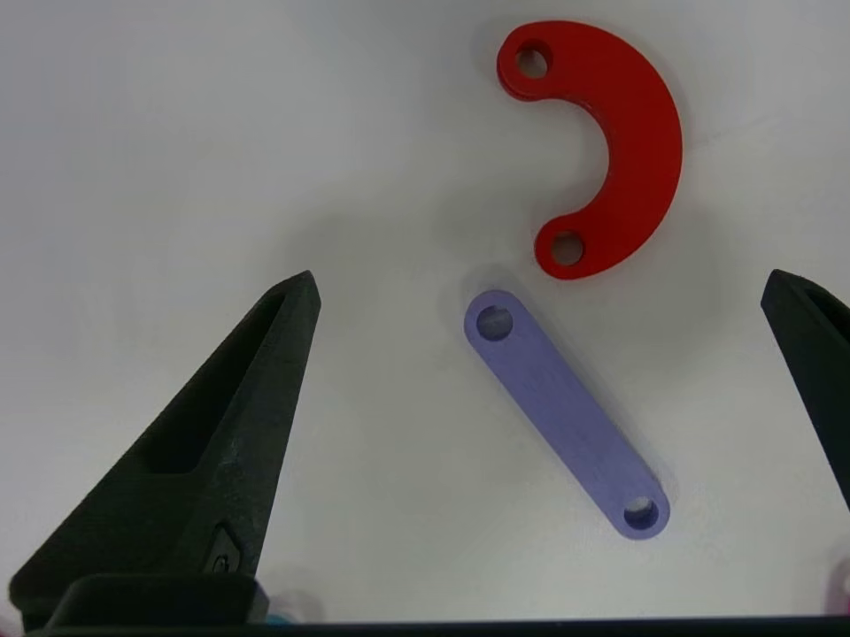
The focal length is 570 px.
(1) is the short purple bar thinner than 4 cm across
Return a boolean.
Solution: true
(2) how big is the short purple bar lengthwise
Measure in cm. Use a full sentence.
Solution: Based on the photo, the length of the short purple bar is estimated at 8.8 cm.
